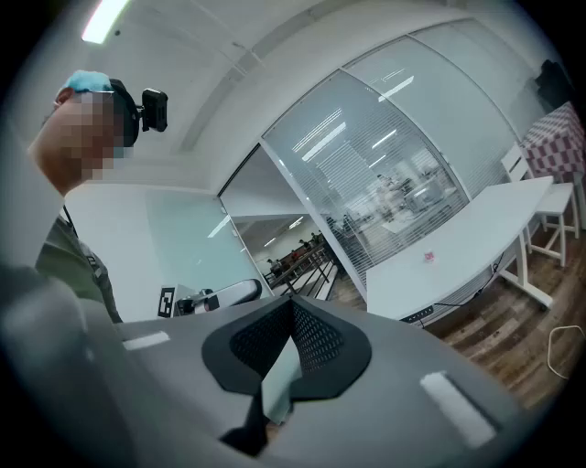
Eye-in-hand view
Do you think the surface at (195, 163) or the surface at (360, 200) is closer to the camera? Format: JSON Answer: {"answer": "surface at (360, 200)"}
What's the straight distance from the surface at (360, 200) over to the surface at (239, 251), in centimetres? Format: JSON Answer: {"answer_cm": 127.7}
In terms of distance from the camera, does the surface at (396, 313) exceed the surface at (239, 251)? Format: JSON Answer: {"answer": false}
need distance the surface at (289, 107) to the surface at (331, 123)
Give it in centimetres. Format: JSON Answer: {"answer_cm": 46.6}
